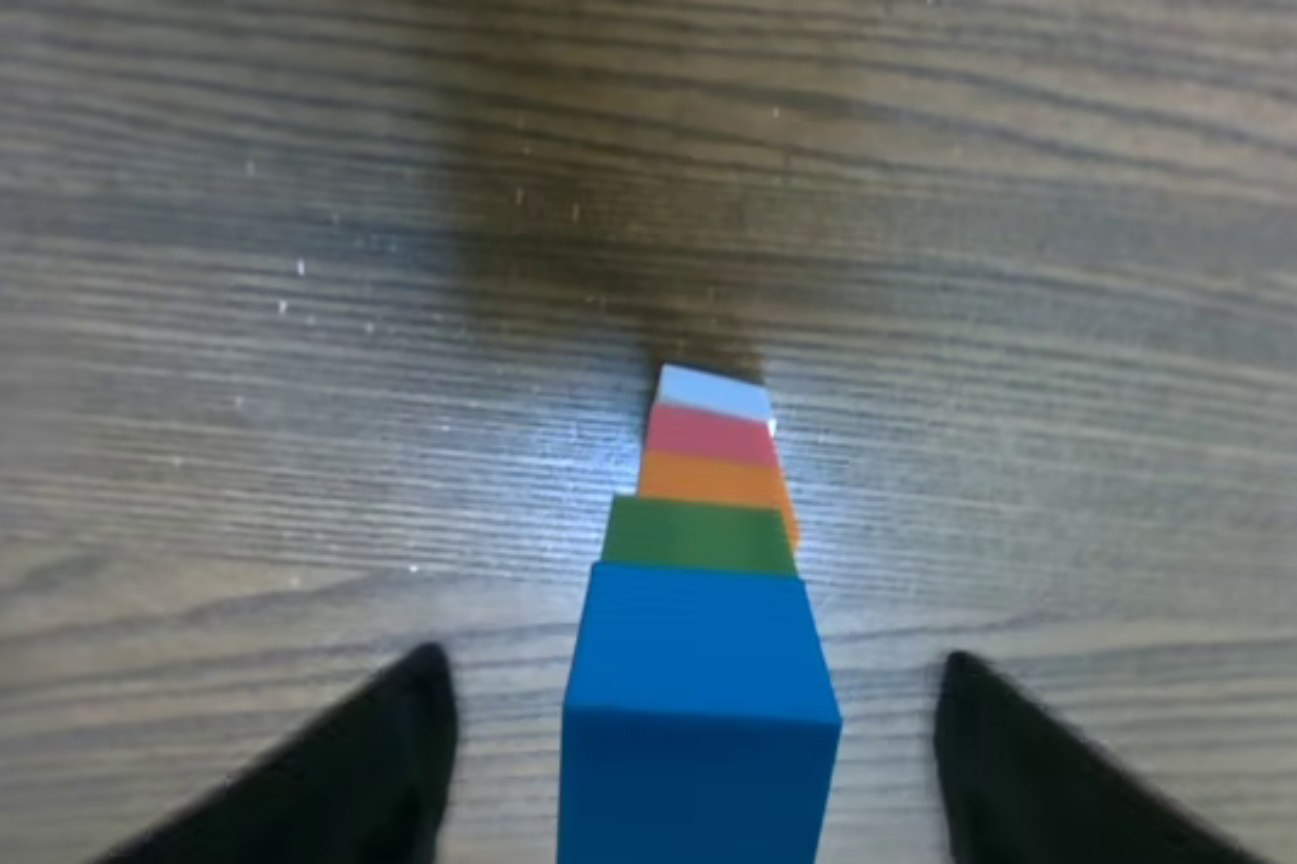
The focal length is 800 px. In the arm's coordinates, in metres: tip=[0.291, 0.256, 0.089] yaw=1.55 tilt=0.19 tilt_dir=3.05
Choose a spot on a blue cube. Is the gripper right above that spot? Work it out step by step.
Blue cube: at (699, 741)
Spot straight below the gripper: (691, 442)
Offset right in the picture ≈ 0.001 m
Offset up in the picture ≈ 0.012 m, after correcting for the viewing angle (in raw pixels, the point is below the landing spot)
Picture right, in the arm's axes = (cos(yaw), sin(yaw)) = (cos(1.55), sin(1.55)) = (0.021, 1.000)
Picture up, in the arm's axes = (-sin(yaw), cos(yaw)) = (-1.000, 0.021)
Move = offset right × picture right + offset up × picture up = 0.001 × (0.021, 1.000) + 0.012 × (-1.000, 0.021) = (-0.012, 0.001) m
Goal = tip + move = (0.291, 0.256) + (-0.012, 0.001) = (0.279, 0.257) m
Distance to move = √((-0.012)² + 0.001²) = 0.012 m
Lined up (within 0.02 m)? 0.012 < 0.02, so yes
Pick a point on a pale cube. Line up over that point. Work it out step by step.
Pale cube: at (716, 393)
Spot straight below the gripper: (691, 442)
Offset right in the picture ≈ 0.006 m
Offset up in the picture ≈ 0.017 m
Picture right, in the arm's axes = (cos(yaw), sin(yaw)) = (cos(1.55), sin(1.55)) = (0.021, 1.000)
Picture up, in the arm's axes = (-sin(yaw), cos(yaw)) = (-1.000, 0.021)
Move = offset right × picture right + offset up × picture up = 0.006 × (0.021, 1.000) + 0.017 × (-1.000, 0.021) = (-0.017, 0.006) m
Goal = tip + move = (0.291, 0.256) + (-0.017, 0.006) = (0.274, 0.262) m
Distance to move = √((-0.017)² + 0.006²) = 0.018 m
Already lined up (within 0.02 m)? 0.018 < 0.02, so yes
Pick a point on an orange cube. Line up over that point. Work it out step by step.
Orange cube: at (716, 478)
Spot straight below the gripper: (691, 442)
Offset right in the picture ≈ 0.004 m
Offset up in the picture ≈ 0.015 m, after correcting for the viewing angle (in raw pixels, the point is below the landing spot)
Picture right, in the arm's axes = (cos(yaw), sin(yaw)) = (cos(1.55), sin(1.55)) = (0.021, 1.000)
Picture up, in the arm's axes = (-sin(yaw), cos(yaw)) = (-1.000, 0.021)
Move = offset right × picture right + offset up × picture up = 0.004 × (0.021, 1.000) + 0.015 × (-1.000, 0.021) = (-0.015, 0.004) m
Goal = tip + move = (0.291, 0.256) + (-0.015, 0.004) = (0.276, 0.260) m
Distance to move = √((-0.015)² + 0.004²) = 0.016 m
Already lined up (within 0.02 m)? 0.016 < 0.02, so yes
